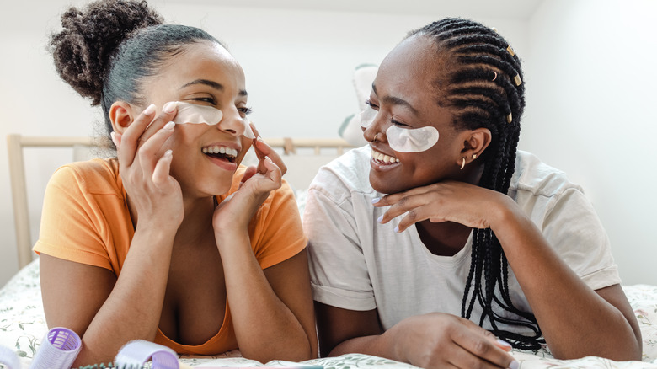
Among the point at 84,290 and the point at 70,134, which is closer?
the point at 84,290

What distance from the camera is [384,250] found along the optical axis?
127 centimetres

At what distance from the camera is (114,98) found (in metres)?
1.19

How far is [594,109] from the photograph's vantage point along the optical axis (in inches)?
109

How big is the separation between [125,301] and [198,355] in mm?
242

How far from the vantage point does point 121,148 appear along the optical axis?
1057 millimetres

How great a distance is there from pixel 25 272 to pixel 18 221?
1.91 feet

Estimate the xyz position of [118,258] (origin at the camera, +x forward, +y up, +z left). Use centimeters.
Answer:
(112, -14, 41)

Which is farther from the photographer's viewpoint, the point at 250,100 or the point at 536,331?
the point at 250,100

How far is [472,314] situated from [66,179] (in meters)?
0.90

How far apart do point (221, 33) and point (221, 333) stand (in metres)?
2.12

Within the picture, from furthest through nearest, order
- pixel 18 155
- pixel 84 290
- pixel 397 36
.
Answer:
pixel 397 36, pixel 18 155, pixel 84 290

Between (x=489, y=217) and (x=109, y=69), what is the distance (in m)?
0.83

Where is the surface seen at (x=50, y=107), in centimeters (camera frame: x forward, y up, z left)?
(284, 38, 137)

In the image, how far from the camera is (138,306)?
1.02 meters

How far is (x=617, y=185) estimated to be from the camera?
2.65m

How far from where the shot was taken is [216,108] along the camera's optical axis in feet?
3.68

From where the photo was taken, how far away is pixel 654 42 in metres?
2.34

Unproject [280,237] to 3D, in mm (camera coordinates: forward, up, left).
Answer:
(1217, -113, 101)

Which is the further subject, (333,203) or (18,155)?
(18,155)

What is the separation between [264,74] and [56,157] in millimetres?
1116

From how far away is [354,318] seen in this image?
120cm

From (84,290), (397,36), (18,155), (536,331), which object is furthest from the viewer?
(397,36)
